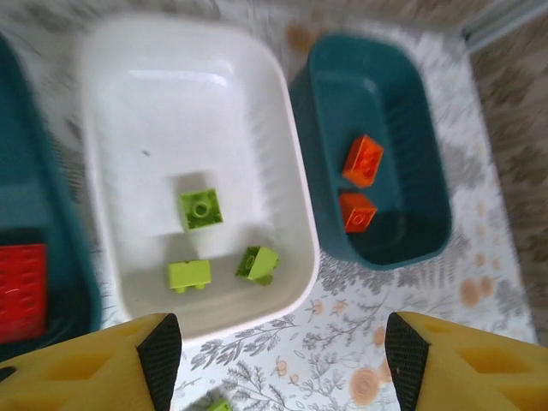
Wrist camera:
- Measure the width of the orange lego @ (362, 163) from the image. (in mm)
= 38
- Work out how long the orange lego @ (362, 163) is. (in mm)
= 58
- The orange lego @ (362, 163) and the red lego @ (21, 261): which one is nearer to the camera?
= red lego
